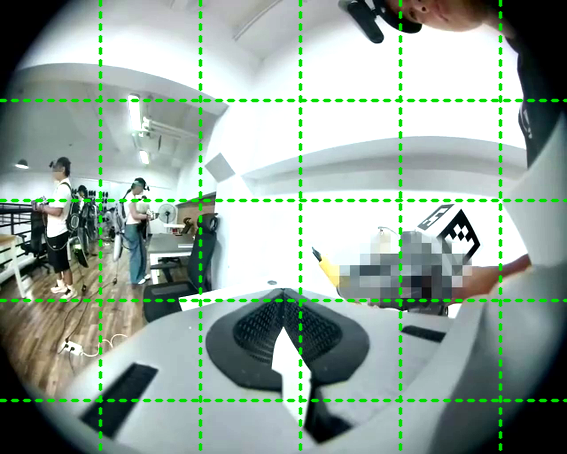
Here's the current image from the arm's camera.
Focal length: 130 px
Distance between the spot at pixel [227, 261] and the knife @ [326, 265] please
~0.992 m
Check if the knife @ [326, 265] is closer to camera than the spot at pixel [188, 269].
Yes
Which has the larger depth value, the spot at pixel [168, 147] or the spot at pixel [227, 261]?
The spot at pixel [168, 147]
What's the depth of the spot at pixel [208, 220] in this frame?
~1.056 m
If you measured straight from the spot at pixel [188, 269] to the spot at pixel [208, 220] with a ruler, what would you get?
~0.584 m
